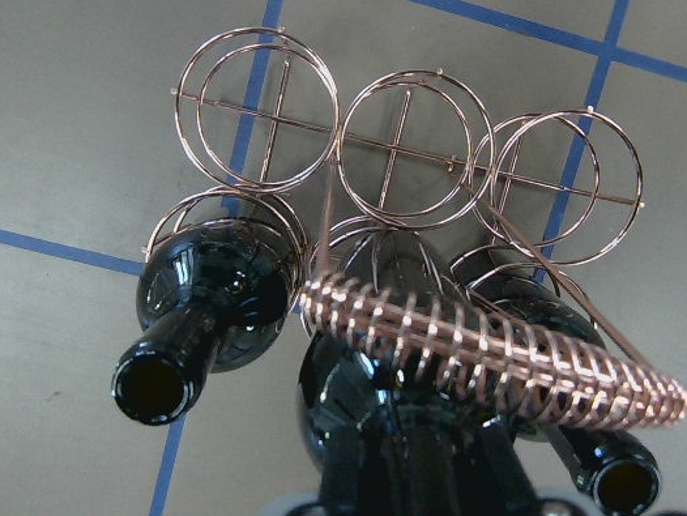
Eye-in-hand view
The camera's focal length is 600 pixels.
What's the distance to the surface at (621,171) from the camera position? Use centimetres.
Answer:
43.7
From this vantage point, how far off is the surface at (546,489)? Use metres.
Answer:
0.488
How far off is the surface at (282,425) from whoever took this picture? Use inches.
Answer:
18.8
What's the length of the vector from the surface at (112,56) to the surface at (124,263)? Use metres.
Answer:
0.146
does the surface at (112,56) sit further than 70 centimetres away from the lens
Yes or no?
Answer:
No.
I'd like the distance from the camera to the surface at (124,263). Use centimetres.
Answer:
45.1
